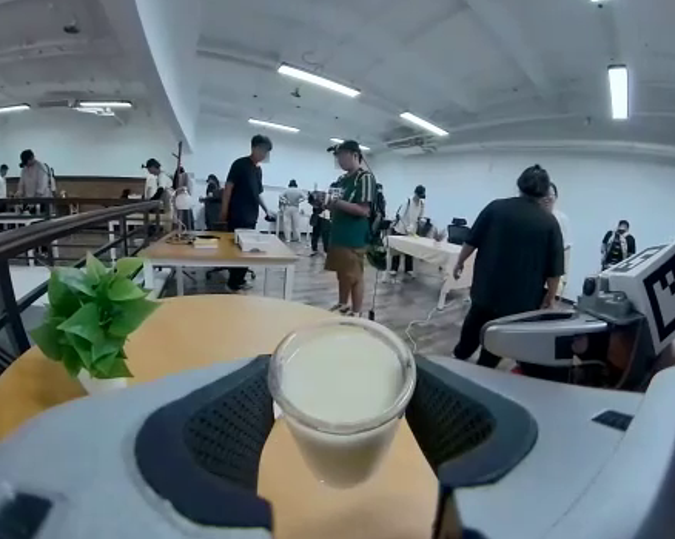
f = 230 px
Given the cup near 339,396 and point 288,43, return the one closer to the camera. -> cup near 339,396
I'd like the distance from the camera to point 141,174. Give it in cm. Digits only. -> 419.7
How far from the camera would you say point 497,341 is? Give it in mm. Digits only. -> 174
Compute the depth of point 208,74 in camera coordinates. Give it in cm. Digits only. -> 319.7
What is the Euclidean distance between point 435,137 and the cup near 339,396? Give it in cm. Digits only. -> 615.2
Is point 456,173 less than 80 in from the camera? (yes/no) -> no
